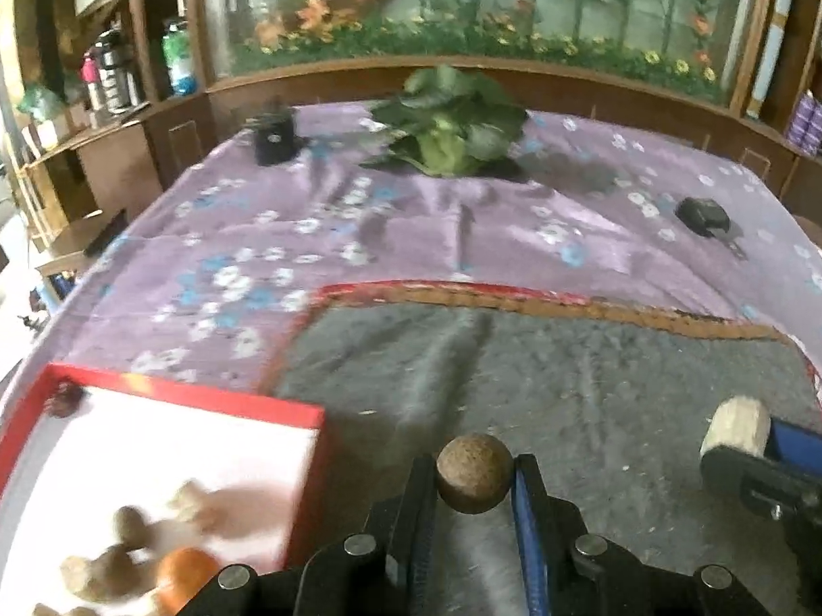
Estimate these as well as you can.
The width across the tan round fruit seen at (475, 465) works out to 21mm.
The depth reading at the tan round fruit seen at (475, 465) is 109mm.
